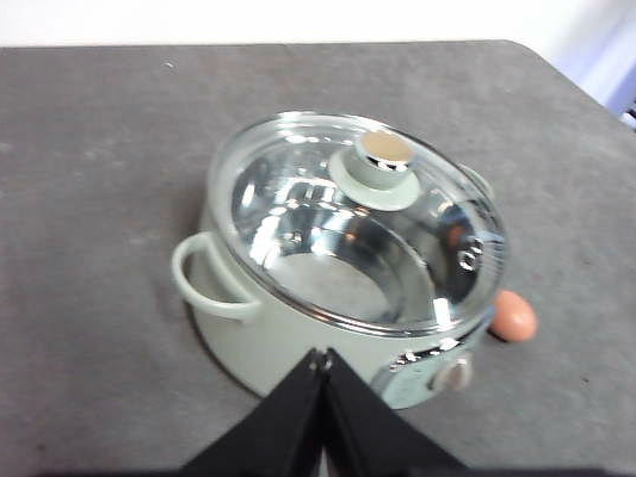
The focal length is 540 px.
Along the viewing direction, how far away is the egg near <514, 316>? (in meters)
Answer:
0.52 meters
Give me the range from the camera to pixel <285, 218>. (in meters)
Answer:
0.50 meters
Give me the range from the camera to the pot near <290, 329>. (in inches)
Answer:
14 inches
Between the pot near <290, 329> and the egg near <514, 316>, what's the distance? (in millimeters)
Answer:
268 millimeters
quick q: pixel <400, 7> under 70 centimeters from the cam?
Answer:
no
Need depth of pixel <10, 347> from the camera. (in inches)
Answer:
16 inches
